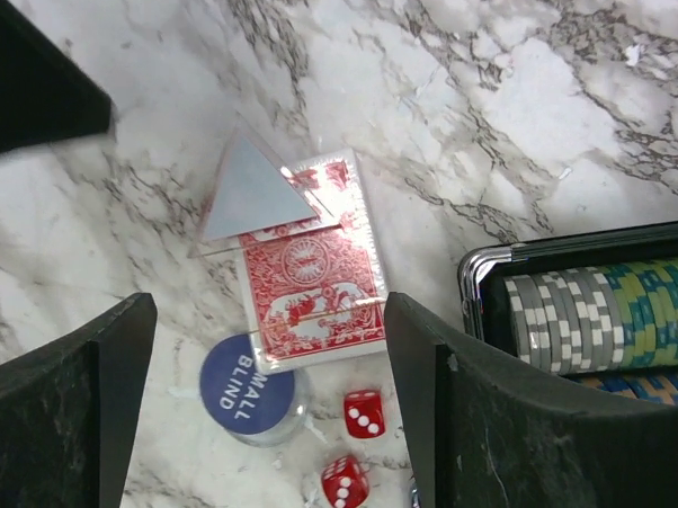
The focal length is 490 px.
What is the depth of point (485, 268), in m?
0.192
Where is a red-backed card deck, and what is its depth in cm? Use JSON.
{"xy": [311, 276], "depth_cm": 21.6}
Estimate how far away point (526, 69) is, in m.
0.219
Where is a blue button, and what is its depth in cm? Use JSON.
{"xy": [248, 398], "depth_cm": 23.7}
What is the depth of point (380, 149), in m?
0.233
